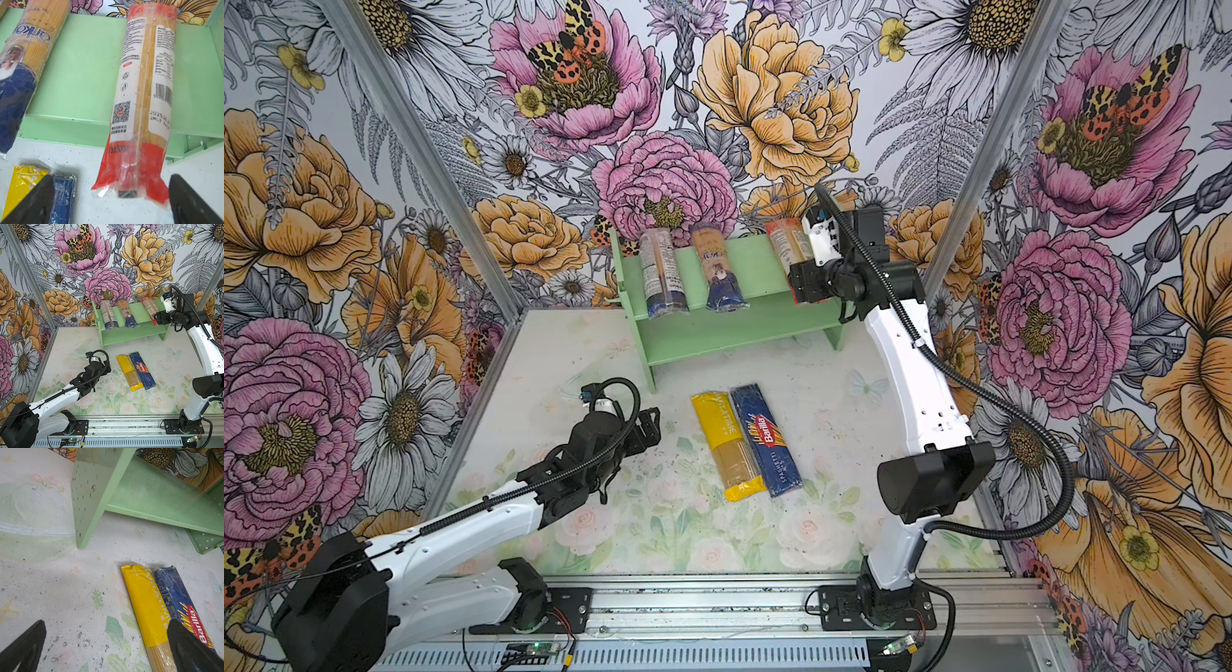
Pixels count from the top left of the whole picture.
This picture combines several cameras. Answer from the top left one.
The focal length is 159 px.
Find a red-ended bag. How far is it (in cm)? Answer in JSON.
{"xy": [144, 80], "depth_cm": 18.4}
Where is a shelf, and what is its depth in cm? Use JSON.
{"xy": [85, 70], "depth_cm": 24.2}
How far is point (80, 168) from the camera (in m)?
0.43
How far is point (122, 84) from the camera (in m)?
0.20
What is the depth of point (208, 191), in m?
0.42
